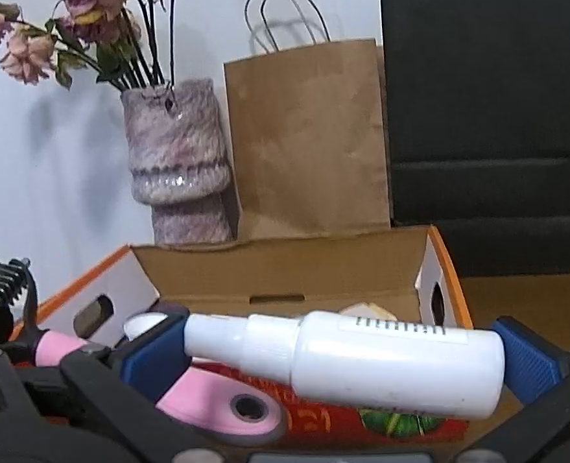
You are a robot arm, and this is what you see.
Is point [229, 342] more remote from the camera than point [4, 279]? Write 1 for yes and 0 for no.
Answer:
0
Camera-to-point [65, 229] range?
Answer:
about 843 mm
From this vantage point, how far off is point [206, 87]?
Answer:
about 581 mm
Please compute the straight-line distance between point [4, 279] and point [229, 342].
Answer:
about 157 mm
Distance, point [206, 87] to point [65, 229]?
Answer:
about 446 mm
